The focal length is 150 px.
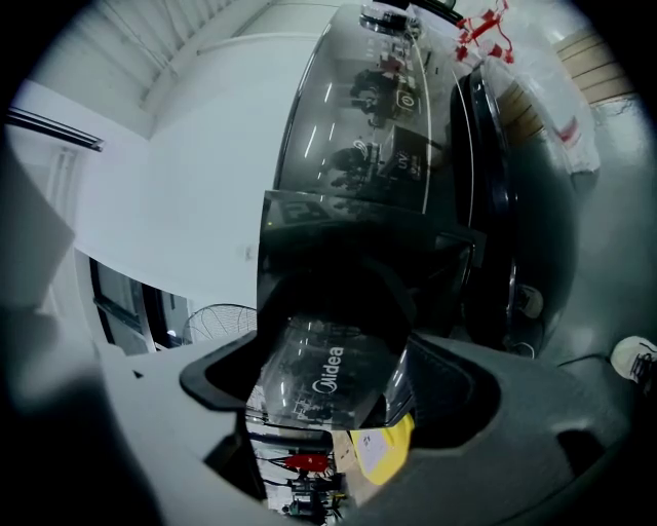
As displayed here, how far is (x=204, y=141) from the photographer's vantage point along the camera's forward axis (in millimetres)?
721

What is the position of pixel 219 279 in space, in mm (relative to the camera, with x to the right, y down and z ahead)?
(-713, 131, 871)

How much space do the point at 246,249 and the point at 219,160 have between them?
613mm

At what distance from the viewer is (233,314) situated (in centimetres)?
80.8

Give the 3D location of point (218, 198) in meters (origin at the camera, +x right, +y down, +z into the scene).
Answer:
(-0.690, -0.378, 0.800)

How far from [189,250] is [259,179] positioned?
66.4 centimetres

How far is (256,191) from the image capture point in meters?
0.821

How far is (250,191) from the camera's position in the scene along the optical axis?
0.817 meters

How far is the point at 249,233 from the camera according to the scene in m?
0.856

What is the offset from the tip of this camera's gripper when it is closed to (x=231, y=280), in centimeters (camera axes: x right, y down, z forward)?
(-61.5, 8.2, 77.4)

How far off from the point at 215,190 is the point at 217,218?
17.9 cm

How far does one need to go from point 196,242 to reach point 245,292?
0.469 meters

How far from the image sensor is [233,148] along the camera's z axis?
0.759 m

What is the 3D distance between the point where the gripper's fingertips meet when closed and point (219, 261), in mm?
1021

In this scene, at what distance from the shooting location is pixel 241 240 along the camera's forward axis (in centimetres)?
85.6

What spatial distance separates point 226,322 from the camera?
2.656 ft

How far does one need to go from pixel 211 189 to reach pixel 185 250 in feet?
1.463

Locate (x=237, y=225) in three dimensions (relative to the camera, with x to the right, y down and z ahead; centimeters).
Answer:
(-55.4, -20.7, 84.0)

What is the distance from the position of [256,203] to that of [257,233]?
17.7cm

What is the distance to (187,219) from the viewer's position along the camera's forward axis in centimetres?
79.2
